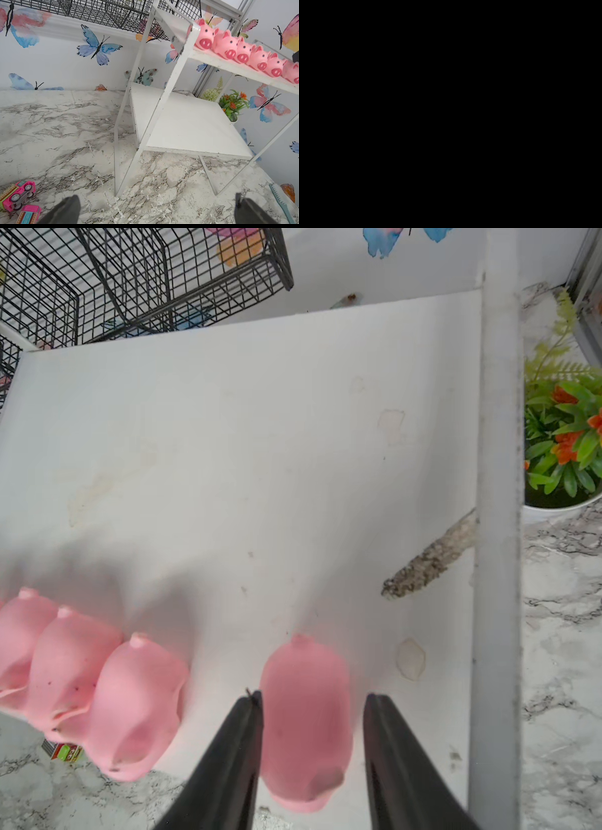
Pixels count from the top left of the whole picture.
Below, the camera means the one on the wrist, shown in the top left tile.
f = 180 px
(1) gripper to the pink truck at column 26, row 220 move?? left right up down fwd back
Use a full sentence.
Solution: For the jaws to reach the pink truck at column 26, row 220, they need to travel 8.0 in to the left, 7.4 in down and 4.2 in forward.
(2) In order to align with the pink-and-green truck at column 17, row 195, should the arm translate left or right? Use a full sentence.
Solution: To reach the pink-and-green truck at column 17, row 195, the hand has to go left.
(3) For this image, determine the depth of the pink-and-green truck at column 17, row 195. Use a full sentence.
Solution: Relative to the camera, the pink-and-green truck at column 17, row 195 sits at a depth of 11.8 in.
